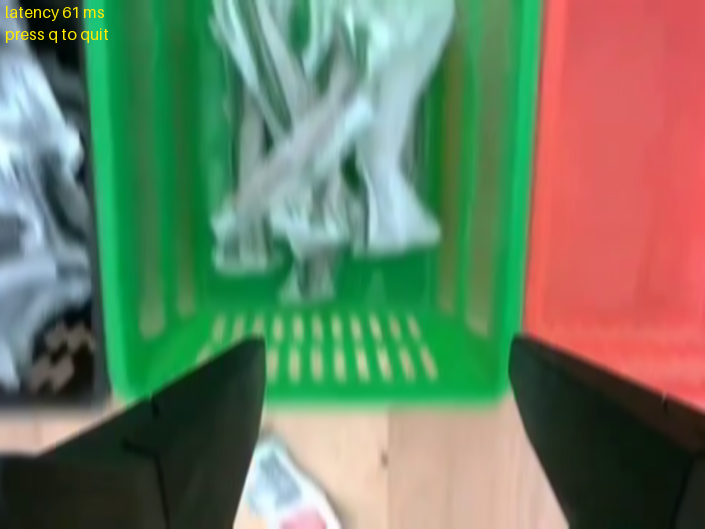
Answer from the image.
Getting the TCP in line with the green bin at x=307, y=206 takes 2.1 cm left and 2.3 cm up.
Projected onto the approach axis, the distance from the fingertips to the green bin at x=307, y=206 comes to 5.1 cm.
